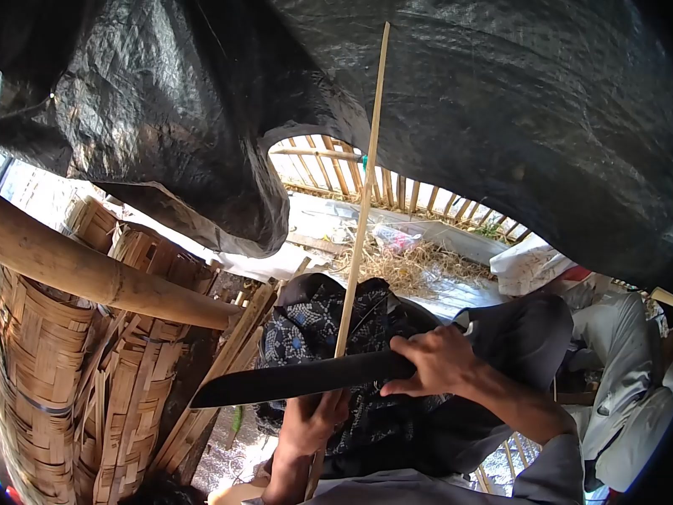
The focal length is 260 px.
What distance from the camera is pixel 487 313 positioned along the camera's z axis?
481 mm

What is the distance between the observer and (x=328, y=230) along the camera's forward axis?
1418mm

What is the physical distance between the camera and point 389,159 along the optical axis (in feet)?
2.697

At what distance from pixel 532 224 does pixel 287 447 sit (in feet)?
2.949

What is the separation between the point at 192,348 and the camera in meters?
0.704

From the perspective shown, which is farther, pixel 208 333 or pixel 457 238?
pixel 457 238

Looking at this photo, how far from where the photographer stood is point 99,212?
1.962 ft

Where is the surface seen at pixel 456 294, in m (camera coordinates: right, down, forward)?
(0.574, 0.203, 1.125)

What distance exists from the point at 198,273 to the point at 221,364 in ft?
0.881

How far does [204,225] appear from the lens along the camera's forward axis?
1.160m

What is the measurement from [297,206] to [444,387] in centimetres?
139.6

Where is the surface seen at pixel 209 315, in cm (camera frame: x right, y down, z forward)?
(-30.2, 15.5, 55.6)

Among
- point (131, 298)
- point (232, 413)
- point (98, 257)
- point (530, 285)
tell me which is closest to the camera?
point (98, 257)

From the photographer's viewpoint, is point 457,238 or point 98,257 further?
point 457,238

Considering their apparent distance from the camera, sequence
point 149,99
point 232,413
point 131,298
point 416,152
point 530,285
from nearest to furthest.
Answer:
point 131,298 → point 149,99 → point 232,413 → point 416,152 → point 530,285

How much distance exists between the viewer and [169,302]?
43.5 cm

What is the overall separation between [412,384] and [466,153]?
634mm

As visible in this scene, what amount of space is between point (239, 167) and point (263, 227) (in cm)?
32.0

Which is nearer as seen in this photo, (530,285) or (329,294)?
(329,294)

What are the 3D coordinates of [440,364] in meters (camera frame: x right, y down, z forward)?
(0.125, 0.132, 0.268)

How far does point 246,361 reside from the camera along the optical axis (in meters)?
0.626

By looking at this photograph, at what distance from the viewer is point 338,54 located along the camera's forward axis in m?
0.470

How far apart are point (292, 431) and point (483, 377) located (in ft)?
0.757
